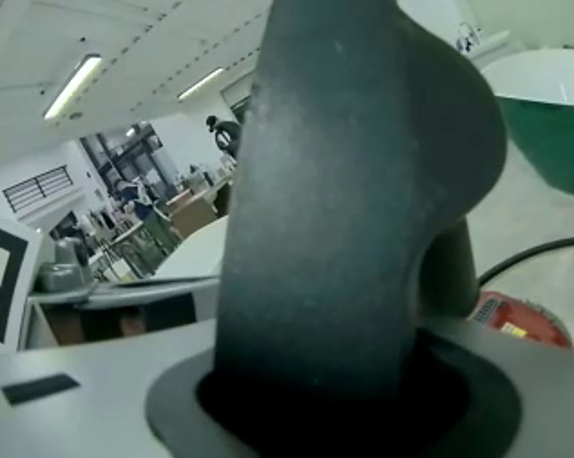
Question: What's the depth of pixel column 419, row 6 in this frame? Use a full sentence.
Answer: Pixel column 419, row 6 lies at roughly 247.6 cm from the camera.

Question: distance from camera to pixel column 571, row 248? Use a full sentence.
Answer: The estimated depth of pixel column 571, row 248 from the camera is 76.2 cm.

Question: Pixel column 357, row 181 is less than 4 cm from camera, true? Return a boolean.
Answer: false

Question: At what distance from the camera does pixel column 460, row 2 appear? Use a full sentence.
Answer: The distance from the camera to pixel column 460, row 2 is 171.8 cm.

Question: Please compare pixel column 114, row 301 and pixel column 518, row 136 and say which is nearer to the camera. Use a full sentence.
Answer: Measured from the camera, the closer of pixel column 114, row 301 and pixel column 518, row 136 is pixel column 114, row 301.

Question: From where this photo was taken, how far away is pixel column 138, row 55? Use a full sentence.
Answer: Pixel column 138, row 55 lies at roughly 322.3 cm from the camera.

Question: What's the straight distance from pixel column 571, row 248 over to pixel column 460, row 2? Use a full sentence.
Answer: From pixel column 571, row 248 to pixel column 460, row 2 it is 256.5 cm.

Question: Not the pixel distance, the real one: how far is pixel column 357, row 181 from pixel column 419, row 6? Use a full sentence.
Answer: Pixel column 419, row 6 lies at a distance from pixel column 357, row 181 of about 404.7 cm.

